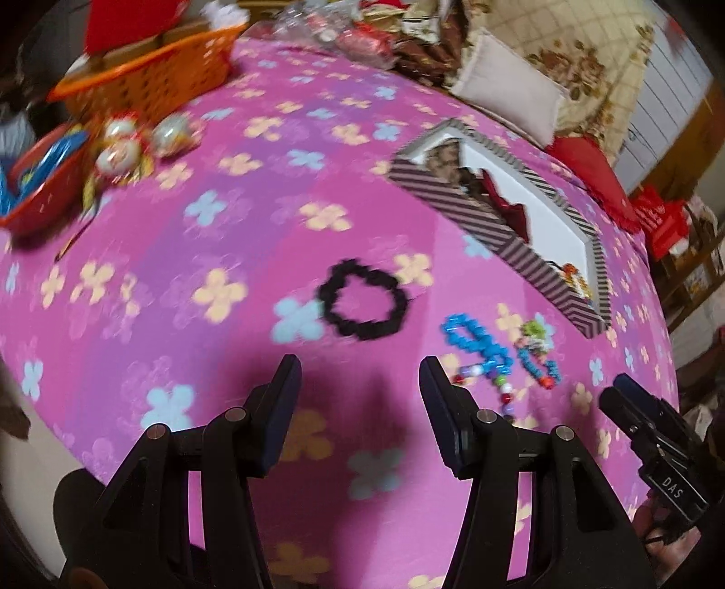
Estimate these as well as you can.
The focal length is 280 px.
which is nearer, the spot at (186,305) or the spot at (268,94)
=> spot at (186,305)
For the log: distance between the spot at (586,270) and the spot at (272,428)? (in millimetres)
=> 472
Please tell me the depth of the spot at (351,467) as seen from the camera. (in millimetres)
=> 149
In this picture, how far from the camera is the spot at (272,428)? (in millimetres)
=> 75
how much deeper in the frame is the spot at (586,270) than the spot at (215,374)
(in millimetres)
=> 178
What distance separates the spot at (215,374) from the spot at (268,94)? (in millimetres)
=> 418
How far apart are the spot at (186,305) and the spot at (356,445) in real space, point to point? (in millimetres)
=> 148
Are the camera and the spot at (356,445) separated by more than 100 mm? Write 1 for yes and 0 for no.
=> 1
